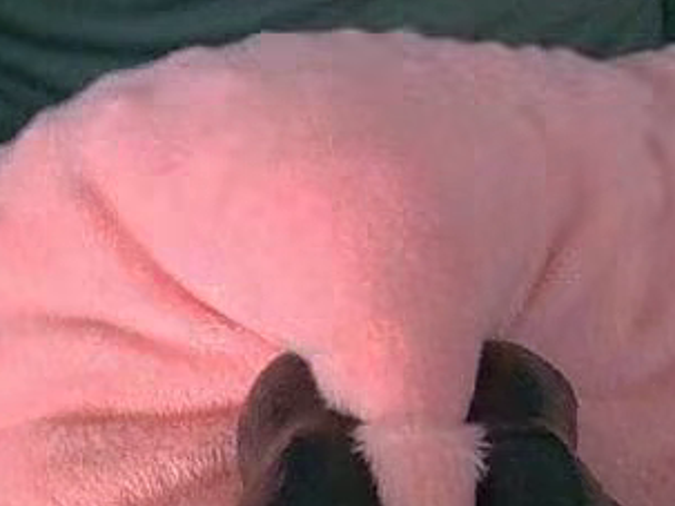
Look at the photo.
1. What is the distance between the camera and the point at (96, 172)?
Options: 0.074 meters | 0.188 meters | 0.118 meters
0.118 meters
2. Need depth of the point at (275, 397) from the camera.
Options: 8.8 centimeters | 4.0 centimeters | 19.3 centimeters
8.8 centimeters
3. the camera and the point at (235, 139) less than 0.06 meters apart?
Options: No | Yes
No
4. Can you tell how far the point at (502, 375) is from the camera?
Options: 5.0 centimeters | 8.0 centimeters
8.0 centimeters
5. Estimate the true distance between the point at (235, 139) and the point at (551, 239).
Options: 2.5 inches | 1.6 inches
1.6 inches
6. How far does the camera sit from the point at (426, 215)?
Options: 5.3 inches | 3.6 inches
3.6 inches
